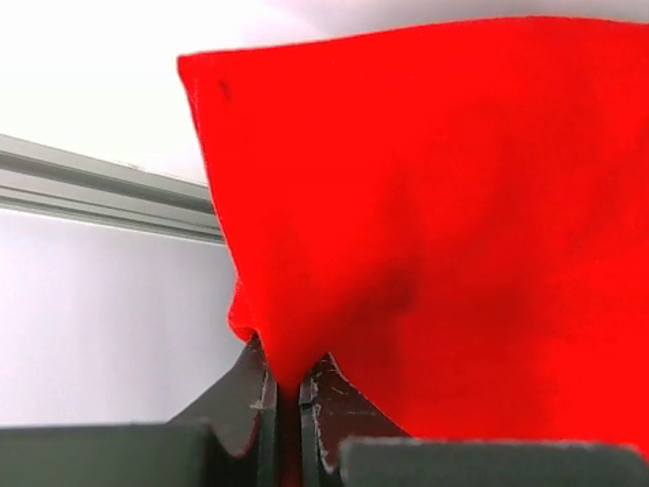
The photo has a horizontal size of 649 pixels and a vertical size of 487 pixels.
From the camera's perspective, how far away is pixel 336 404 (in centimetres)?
8.9

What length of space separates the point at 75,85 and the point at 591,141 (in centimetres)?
21.0

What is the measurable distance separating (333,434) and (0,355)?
251 mm

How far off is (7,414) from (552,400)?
9.88 inches

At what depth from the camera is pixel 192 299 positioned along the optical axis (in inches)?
14.55

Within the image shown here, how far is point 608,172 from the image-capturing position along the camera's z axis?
0.176 m

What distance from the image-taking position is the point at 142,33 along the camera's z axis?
214mm

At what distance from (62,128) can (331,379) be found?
233 millimetres

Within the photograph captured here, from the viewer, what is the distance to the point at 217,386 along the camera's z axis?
97 mm

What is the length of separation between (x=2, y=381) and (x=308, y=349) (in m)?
0.217

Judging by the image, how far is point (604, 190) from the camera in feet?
0.585

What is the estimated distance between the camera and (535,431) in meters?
0.172

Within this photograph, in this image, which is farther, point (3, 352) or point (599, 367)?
point (3, 352)

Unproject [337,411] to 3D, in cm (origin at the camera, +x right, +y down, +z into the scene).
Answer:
(0.2, 2.8, 8.6)

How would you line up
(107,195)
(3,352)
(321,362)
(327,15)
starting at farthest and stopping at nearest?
(107,195) > (3,352) > (327,15) > (321,362)

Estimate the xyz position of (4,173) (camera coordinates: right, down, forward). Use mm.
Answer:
(-165, -36, 267)

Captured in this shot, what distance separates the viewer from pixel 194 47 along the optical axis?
0.226 m

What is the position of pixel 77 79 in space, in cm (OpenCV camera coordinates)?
(-11.0, -7.3, 23.4)

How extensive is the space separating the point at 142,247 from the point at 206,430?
0.334 m

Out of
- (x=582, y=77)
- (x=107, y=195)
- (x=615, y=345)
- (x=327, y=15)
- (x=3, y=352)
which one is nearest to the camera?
(x=582, y=77)

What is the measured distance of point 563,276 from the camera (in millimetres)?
184

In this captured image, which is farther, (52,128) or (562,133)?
(52,128)

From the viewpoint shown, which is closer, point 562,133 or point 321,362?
point 321,362
